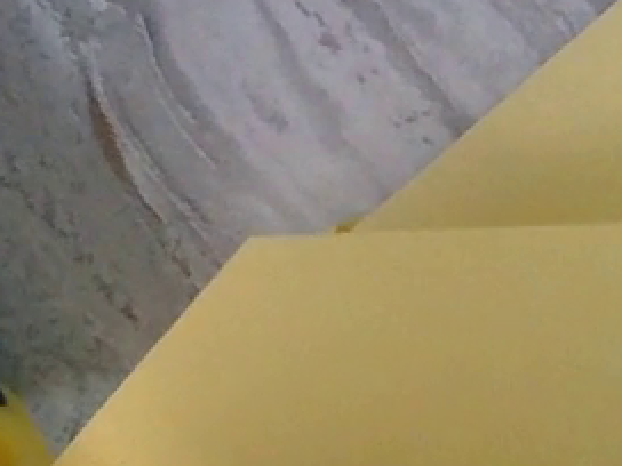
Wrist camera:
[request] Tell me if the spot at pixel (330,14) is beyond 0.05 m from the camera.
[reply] yes
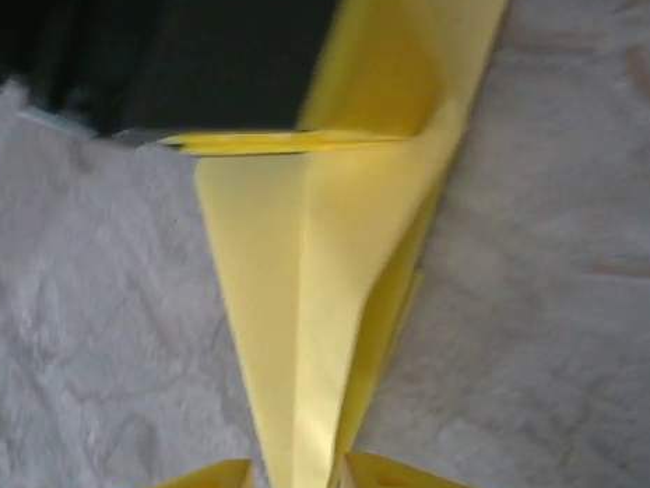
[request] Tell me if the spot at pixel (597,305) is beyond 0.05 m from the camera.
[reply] yes
